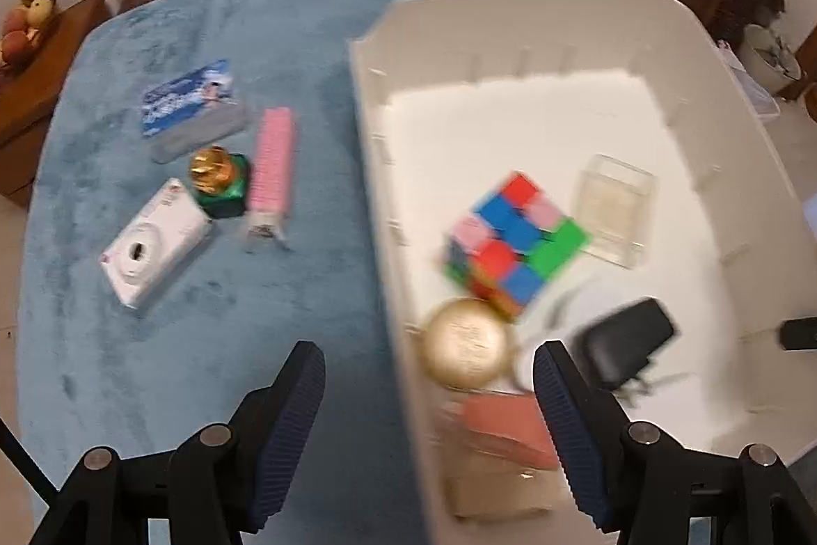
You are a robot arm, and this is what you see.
Scrolling through this picture from its upper end, which of the gold disc or the colour cube at (510, 243) do you come across first?
The colour cube
If arms enter from the left and right edges of the photo and the nearer arm always does the grasp, should the left arm take the white bin at (765, 166)?
No
Looking through the camera, which side of the pink bar does the gold disc sit on, right or left?
Right
Which way, left or right in the camera's view, would the pink bar move if kicked on the side turned toward the black plug charger?
Left
In Hebrew reading order, which of the black plug charger or the gold disc would be read first?
The black plug charger
Which direction, right or left, would you tug the blue cloth at (181, 386) to get it nearer the middle of the image?
Right
